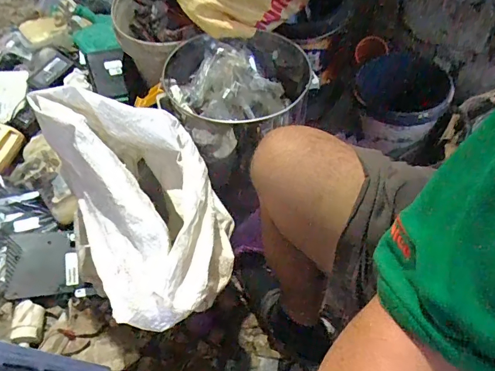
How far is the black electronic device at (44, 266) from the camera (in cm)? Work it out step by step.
Opposite edges: (0, 278), (79, 278)
True size: about 18.6 cm
Size in pixels = 79 - 0 = 79 px
Focal length: about 400 px
Depth = focal length * true size / size in pixels = 400 * 18.6 / 79 = 94.2 cm
